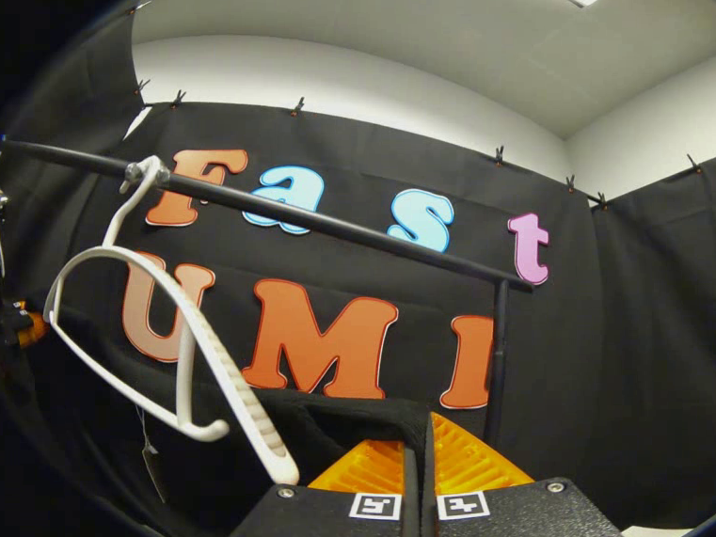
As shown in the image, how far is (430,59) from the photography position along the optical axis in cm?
154.8

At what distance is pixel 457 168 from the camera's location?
96.2 cm

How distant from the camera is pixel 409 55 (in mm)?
1556

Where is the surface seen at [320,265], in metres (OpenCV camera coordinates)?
(-0.102, -0.008, 0.810)

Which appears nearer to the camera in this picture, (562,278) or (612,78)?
(562,278)

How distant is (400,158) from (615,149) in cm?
167.6

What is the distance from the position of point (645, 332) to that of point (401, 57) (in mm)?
2262

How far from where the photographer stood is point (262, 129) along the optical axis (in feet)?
3.05

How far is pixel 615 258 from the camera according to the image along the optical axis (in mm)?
855

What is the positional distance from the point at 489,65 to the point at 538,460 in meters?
2.44

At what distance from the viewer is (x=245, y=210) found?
24.4cm

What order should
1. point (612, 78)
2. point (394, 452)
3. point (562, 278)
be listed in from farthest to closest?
point (612, 78) > point (562, 278) > point (394, 452)

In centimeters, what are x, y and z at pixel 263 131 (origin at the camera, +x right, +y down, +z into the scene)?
(-35.3, -53.9, 92.8)

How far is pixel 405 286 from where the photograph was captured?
0.81m

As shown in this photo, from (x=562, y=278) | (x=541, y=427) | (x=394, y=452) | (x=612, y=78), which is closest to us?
(x=394, y=452)

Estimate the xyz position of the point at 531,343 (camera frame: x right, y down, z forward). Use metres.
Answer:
(0.527, 0.271, 0.793)

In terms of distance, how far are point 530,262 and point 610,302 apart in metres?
0.42

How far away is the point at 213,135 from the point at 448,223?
2.950 ft

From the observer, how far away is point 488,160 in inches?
39.41

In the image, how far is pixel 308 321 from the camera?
0.76 m

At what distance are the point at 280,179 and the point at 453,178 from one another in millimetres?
571

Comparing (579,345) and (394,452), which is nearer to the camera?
(394,452)

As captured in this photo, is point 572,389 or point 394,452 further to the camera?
point 572,389
